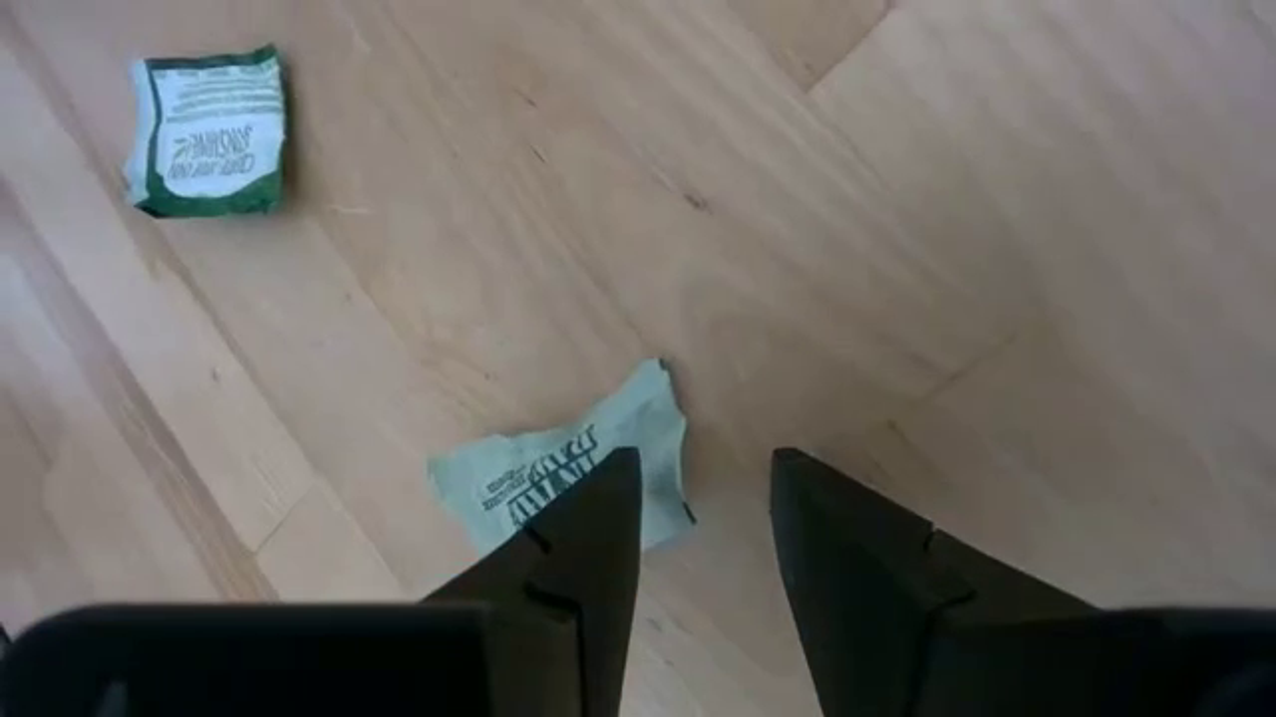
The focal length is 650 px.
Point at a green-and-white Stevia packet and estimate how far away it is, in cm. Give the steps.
Position in the image: (202, 168)
Endpoints: (204, 58), (204, 216)
Apparent span = 216 - 58 = 158 px
Actual span: about 3.6 cm
Depth = focal length * actual span / apparent span = 650 * 3.6 / 158 = 14.8 cm
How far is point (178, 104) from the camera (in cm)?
15.2
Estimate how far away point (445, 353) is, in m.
0.14
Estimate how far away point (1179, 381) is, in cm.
8.1
